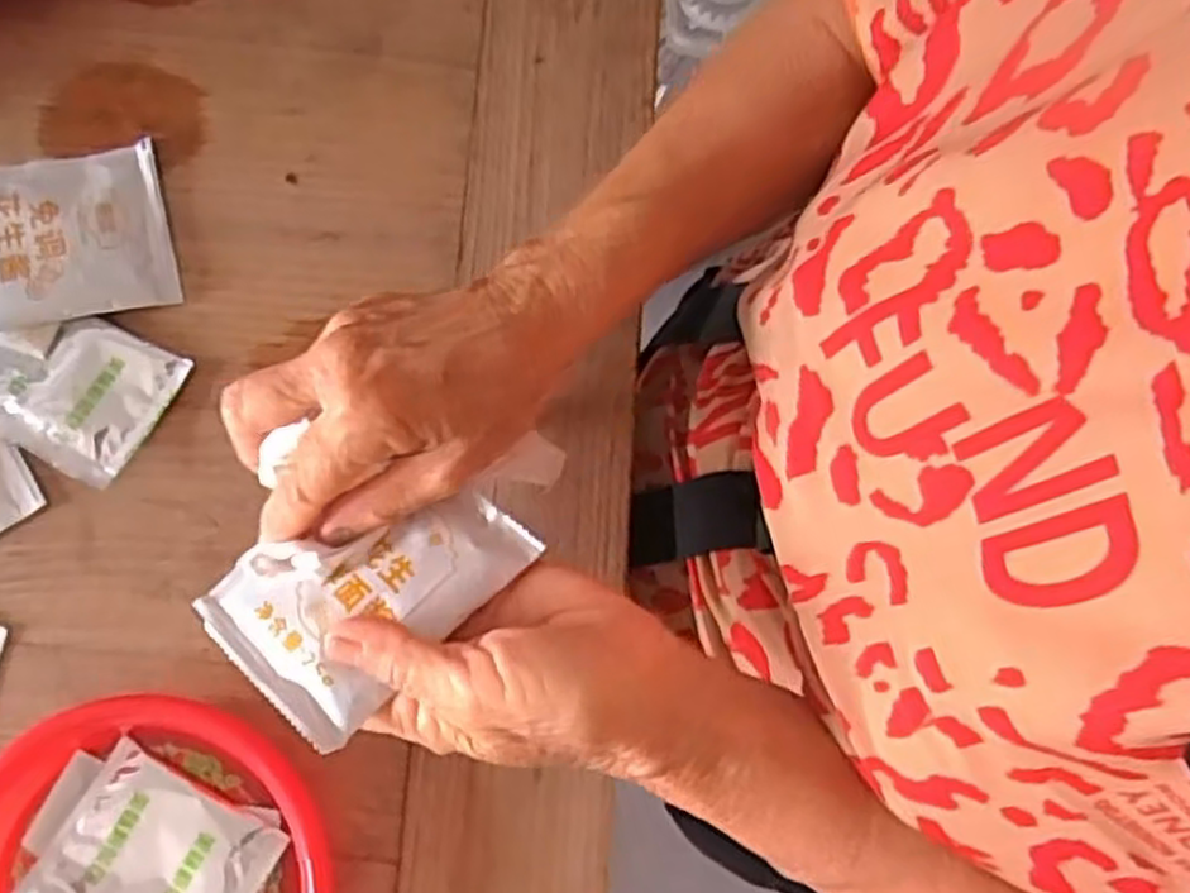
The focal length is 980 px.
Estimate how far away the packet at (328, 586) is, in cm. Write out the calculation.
Opposite edges: (267, 700), (482, 494)
Physical span: about 10.6 cm
Span in pixels = sqrt((482 - 267)^2 + (700 - 494)^2) = 298 px
Distance = focal length * physical span / span in pixels = 980 * 10.6 / 298 = 34.9 cm
